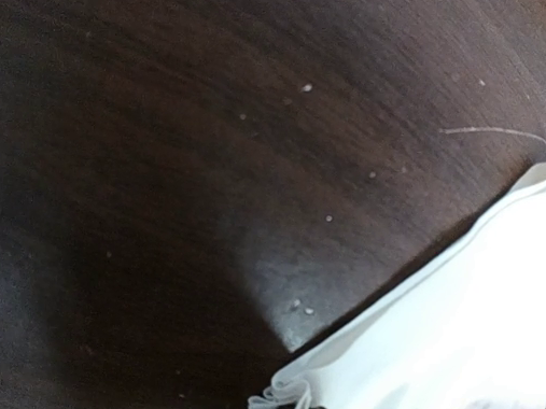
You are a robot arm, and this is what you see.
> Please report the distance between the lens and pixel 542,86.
~0.091 m
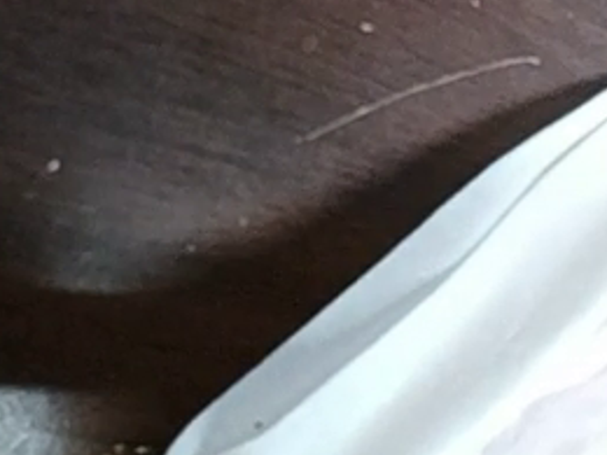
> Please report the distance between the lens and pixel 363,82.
~0.120 m
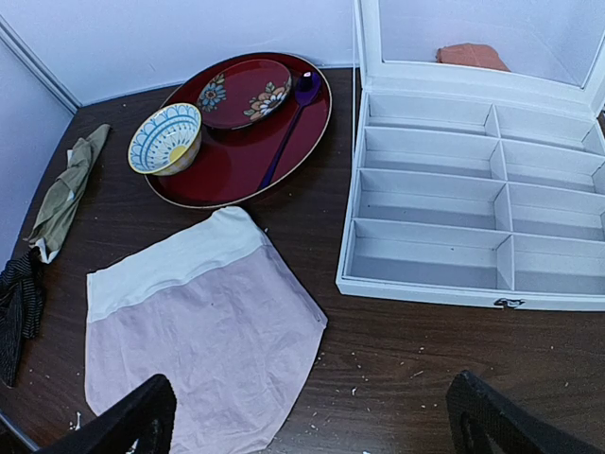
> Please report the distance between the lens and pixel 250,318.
~0.336 m
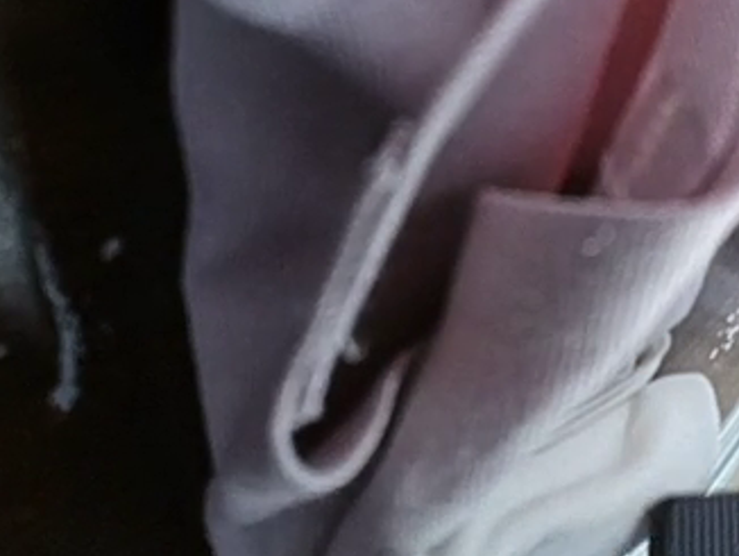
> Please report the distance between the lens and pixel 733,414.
~0.345 m
